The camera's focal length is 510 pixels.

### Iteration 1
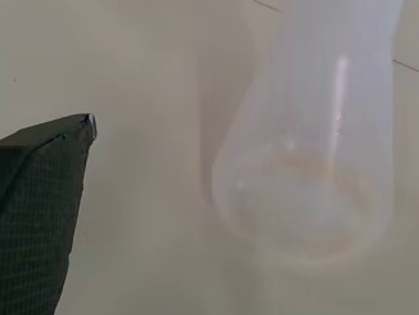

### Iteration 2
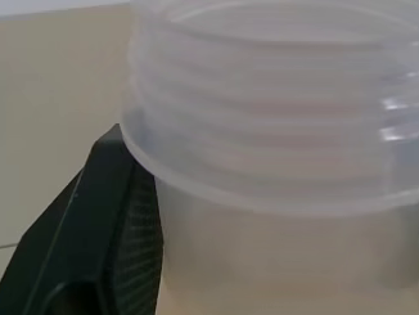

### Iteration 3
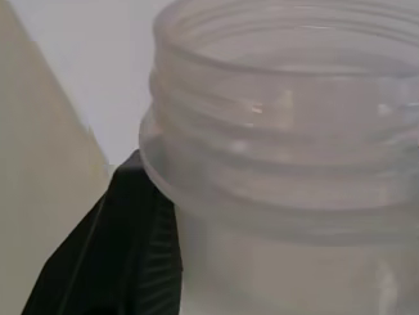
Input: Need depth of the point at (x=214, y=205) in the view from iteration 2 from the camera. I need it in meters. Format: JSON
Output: {"result_m": 0.066}
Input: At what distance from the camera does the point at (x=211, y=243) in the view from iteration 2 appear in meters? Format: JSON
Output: {"result_m": 0.071}
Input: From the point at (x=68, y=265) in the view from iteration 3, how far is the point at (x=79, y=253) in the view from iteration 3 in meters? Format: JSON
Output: {"result_m": 0.002}
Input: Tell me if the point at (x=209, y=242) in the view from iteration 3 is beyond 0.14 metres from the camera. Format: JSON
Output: {"result": false}
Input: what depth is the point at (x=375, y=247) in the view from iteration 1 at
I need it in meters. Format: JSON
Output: {"result_m": 0.204}
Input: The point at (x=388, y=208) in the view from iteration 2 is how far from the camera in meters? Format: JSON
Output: {"result_m": 0.065}
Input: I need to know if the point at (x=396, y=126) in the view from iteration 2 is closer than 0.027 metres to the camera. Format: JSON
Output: {"result": false}
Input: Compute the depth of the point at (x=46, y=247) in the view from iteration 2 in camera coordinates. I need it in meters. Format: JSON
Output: {"result_m": 0.063}
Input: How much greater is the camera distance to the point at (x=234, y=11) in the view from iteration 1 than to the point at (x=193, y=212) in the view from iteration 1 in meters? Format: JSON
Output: {"result_m": 0.165}
